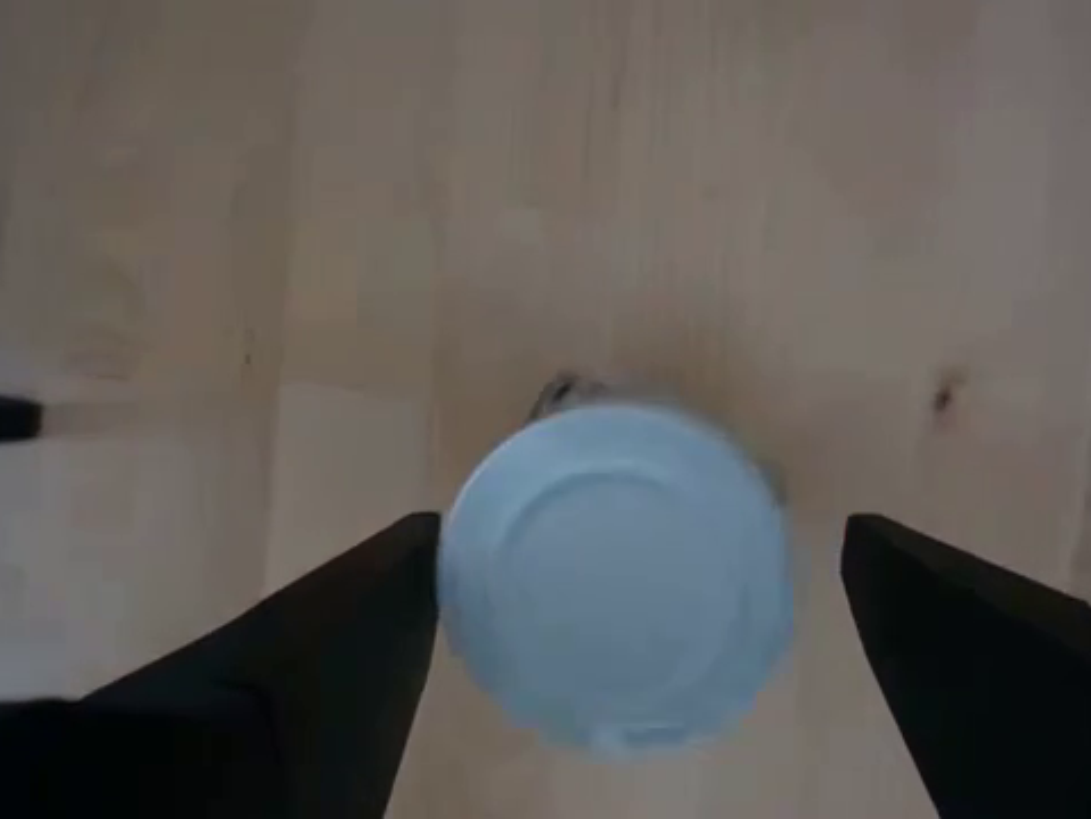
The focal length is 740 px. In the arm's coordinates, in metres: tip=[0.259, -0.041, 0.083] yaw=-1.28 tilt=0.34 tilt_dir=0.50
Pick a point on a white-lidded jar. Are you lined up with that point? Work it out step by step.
White-lidded jar: pixel (617, 576)
Spot straight below the gripper: (647, 544)
Gap right in the picture: about -0.004 m
Gap up in the picture: about 0.000 m
Picture right, in the arm's axes = (cos(yaw), sin(yaw)) = (cos(-1.28), sin(-1.28)) = (0.287, -0.958)
Picture up, in the arm's axes = (-sin(yaw), cos(yaw)) = (0.958, 0.287)
Move = gap right * picture right + gap up * picture up = -0.004 * (0.287, -0.958) + 0.000 * (0.958, 0.287) = (-0.001, 0.004) m
Target = tip + move = (0.259, -0.041) + (-0.001, 0.004) = (0.258, -0.037) m
Length of the move = sqrt((-0.001)^2 + 0.004^2) = 0.004 m
Lined up (within 0.02 m)? 0.004 < 0.02, so yes
